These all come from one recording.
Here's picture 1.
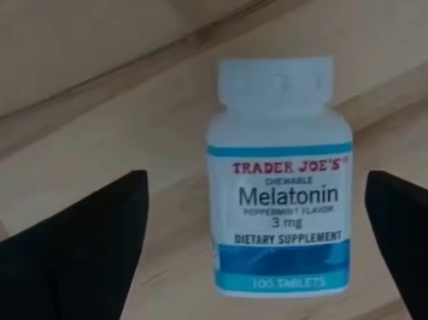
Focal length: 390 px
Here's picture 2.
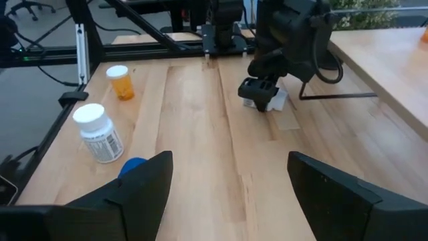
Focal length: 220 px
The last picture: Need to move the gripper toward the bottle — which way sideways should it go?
left
